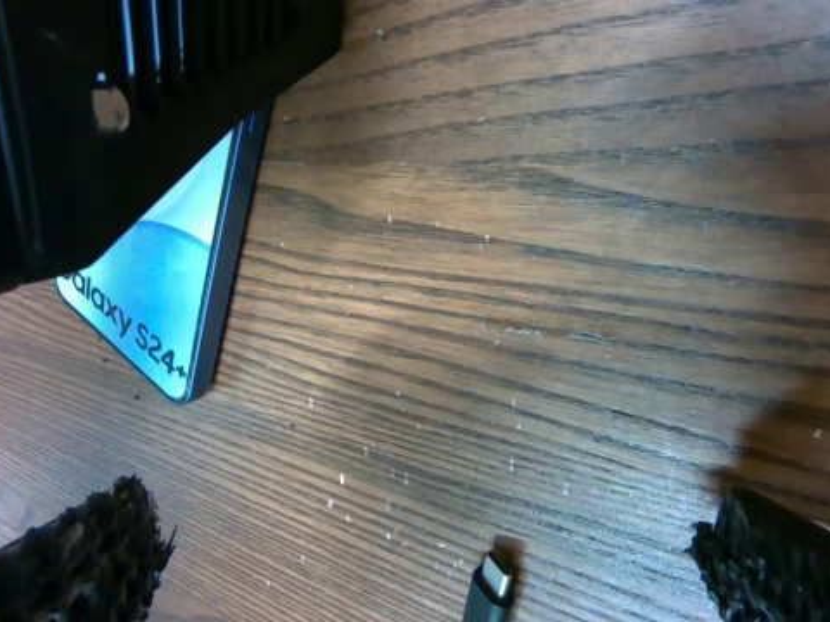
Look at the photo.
> The distance from the gripper fingertips to the phone is what, in inches?
4.8
